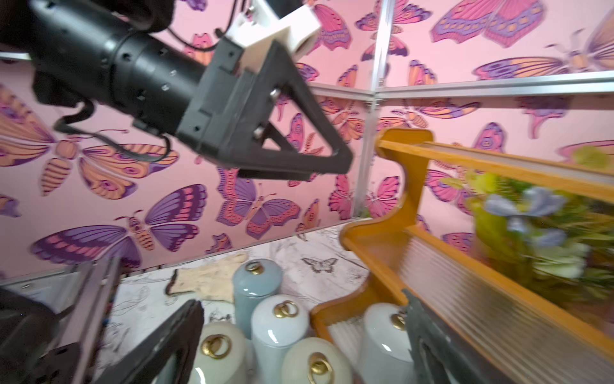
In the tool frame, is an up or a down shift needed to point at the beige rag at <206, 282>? down
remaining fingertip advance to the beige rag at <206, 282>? 24.2 centimetres
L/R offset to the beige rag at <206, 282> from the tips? 19.2 centimetres to the left
